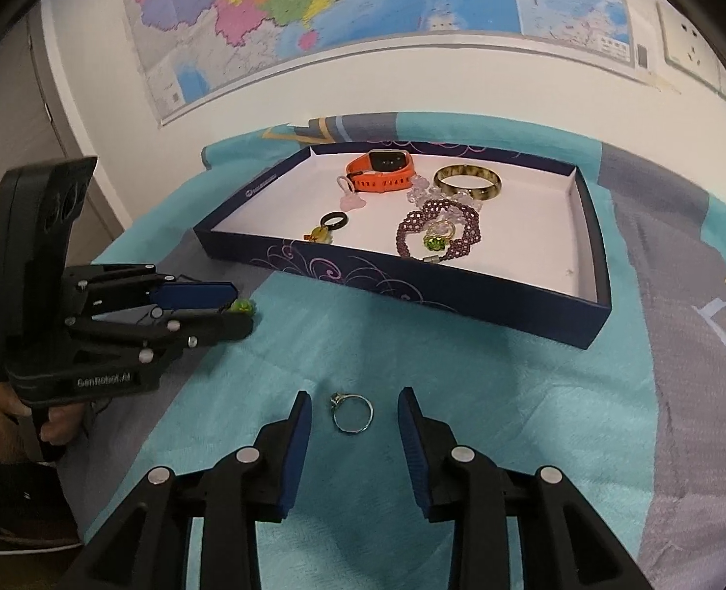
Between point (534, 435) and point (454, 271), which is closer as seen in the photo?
point (534, 435)

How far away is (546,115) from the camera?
0.25 m

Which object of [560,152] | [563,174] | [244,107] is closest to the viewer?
[563,174]

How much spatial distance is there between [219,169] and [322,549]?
0.59 m

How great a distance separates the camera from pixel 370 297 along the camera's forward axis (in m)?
0.17

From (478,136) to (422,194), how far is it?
0.14 m

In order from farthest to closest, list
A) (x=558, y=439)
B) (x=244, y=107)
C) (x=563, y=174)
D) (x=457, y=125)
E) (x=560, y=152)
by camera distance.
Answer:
(x=244, y=107), (x=457, y=125), (x=560, y=152), (x=563, y=174), (x=558, y=439)

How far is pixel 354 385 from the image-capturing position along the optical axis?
0.14 meters

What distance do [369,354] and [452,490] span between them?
0.09 m

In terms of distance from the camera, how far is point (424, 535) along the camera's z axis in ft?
0.27

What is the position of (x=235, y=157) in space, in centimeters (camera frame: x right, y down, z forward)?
(-23.9, -26.7, 49.7)

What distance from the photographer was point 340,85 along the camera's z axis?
1.149ft

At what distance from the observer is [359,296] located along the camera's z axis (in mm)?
176

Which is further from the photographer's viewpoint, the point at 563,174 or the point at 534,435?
the point at 563,174

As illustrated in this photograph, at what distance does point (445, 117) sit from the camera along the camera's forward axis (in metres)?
0.31

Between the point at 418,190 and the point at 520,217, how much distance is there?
0.09 meters

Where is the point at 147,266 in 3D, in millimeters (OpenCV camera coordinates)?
(-152, -24, 173)

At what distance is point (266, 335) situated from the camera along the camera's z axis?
0.17 m

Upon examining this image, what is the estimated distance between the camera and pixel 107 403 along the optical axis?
5.83 inches

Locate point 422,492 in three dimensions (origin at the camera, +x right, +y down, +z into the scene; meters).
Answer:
(0.016, 0.051, 0.066)

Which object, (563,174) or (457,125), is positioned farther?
(457,125)

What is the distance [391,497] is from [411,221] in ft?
0.54

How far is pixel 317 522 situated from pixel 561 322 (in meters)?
0.14
